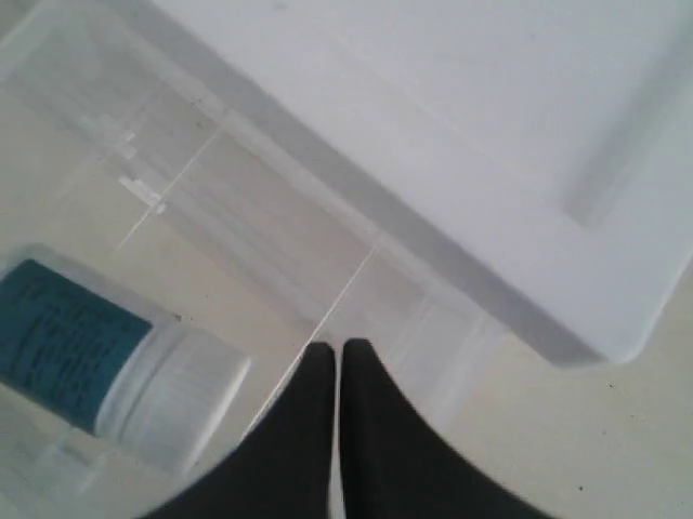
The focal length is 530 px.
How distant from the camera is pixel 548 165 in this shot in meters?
0.112

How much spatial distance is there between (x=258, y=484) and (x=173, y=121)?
0.242 meters

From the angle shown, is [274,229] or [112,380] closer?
[112,380]

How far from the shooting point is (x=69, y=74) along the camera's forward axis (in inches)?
14.25

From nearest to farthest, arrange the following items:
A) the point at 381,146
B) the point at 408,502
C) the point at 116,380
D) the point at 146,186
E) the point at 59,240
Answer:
1. the point at 408,502
2. the point at 381,146
3. the point at 116,380
4. the point at 146,186
5. the point at 59,240

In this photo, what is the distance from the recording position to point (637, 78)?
4.82 inches

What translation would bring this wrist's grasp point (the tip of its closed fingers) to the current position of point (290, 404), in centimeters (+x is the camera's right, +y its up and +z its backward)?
(-0.8, 0.4, 3.2)

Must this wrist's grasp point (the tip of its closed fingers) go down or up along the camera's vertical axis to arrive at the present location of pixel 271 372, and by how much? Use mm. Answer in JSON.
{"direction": "down", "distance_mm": 49}

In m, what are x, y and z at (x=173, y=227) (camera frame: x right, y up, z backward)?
(-0.109, 0.006, -0.340)

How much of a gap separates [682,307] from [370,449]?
0.371m

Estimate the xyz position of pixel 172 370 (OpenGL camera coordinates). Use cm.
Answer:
(-4.3, -3.3, -13.5)

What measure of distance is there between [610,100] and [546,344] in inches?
2.21

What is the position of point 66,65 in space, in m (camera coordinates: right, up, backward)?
(-0.187, 0.116, -0.362)

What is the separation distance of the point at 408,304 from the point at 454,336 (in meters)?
0.041

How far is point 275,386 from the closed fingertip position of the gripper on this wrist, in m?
0.209

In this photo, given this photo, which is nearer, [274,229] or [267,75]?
[267,75]

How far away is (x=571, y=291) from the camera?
10.4 cm

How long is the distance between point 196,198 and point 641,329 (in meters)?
0.253

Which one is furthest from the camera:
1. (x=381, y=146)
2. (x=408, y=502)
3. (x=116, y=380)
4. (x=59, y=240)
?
(x=59, y=240)

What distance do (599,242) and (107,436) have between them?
12.4cm

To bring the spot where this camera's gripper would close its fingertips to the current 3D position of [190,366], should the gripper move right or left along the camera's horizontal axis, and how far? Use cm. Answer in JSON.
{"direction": "left", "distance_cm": 3.9}

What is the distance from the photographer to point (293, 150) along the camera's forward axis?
0.119 m

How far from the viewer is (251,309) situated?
1.083ft

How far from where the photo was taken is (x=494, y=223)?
10.6 centimetres

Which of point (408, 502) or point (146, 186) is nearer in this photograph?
point (408, 502)

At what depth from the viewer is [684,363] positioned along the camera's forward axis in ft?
1.169

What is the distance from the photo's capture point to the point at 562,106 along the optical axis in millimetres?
117
